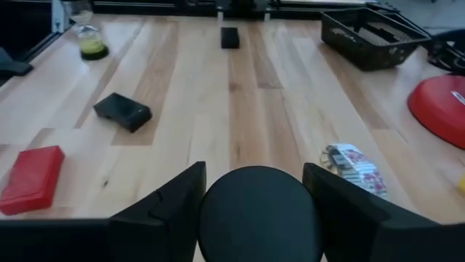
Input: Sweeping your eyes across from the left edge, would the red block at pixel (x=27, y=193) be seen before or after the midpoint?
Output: before
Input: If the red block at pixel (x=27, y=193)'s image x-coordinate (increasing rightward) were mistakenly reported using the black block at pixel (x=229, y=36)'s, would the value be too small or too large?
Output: too large
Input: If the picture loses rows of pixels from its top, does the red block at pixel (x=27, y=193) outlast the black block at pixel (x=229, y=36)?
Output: yes
